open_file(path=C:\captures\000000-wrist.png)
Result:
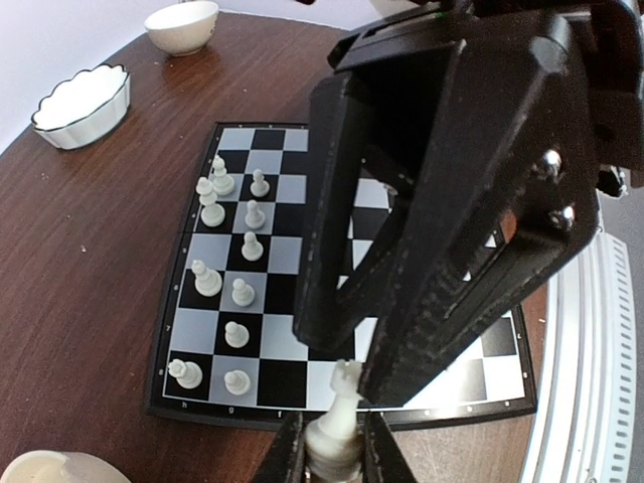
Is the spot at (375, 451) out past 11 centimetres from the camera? No
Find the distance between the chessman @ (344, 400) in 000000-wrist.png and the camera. Looks like 8.1 centimetres.
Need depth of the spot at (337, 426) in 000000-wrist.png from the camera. Looks like 8.0 centimetres.
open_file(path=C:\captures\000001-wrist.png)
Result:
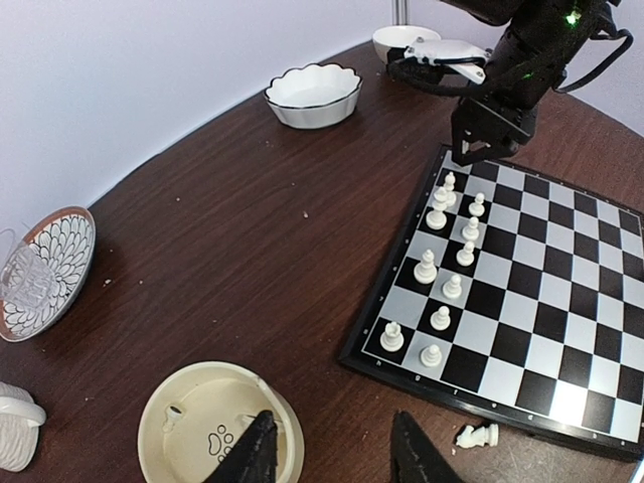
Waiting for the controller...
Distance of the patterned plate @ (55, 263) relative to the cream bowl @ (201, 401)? My estimate is 31.8 centimetres.
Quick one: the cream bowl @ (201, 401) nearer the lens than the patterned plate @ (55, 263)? Yes
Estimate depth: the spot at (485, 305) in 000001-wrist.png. The depth is 26.0 centimetres.
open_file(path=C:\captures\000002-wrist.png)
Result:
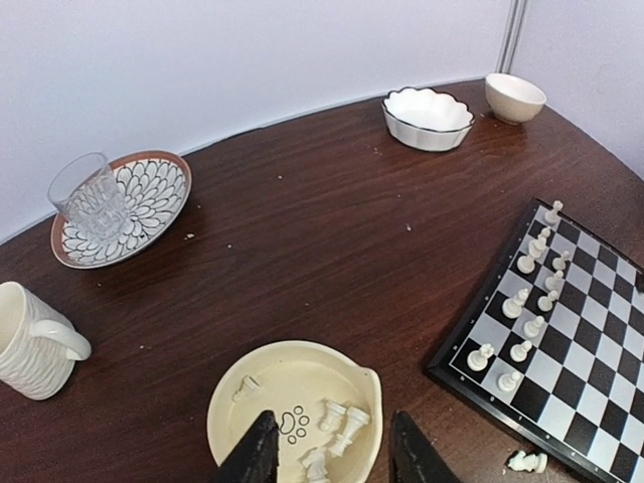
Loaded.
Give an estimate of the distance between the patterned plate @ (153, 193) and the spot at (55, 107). Close to 20.7 centimetres.
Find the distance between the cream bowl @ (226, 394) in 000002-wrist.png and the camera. 23.8 centimetres.
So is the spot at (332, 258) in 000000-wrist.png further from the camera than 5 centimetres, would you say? Yes
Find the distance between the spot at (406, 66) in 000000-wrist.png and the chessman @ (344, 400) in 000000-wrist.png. It's about 8.6 centimetres.
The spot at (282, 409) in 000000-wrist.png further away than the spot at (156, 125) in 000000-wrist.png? No
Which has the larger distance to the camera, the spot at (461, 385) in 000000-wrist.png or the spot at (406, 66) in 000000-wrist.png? The spot at (461, 385) in 000000-wrist.png lies farther out.
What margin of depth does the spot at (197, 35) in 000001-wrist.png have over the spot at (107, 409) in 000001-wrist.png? Something like 17.5 centimetres.
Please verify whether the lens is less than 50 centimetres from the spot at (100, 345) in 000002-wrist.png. Yes
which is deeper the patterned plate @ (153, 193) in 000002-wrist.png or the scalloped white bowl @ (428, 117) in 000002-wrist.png Probably the scalloped white bowl.
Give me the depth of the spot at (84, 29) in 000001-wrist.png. I'd say 30.7 centimetres.
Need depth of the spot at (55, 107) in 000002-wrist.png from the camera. Somewhere near 33.9 centimetres.
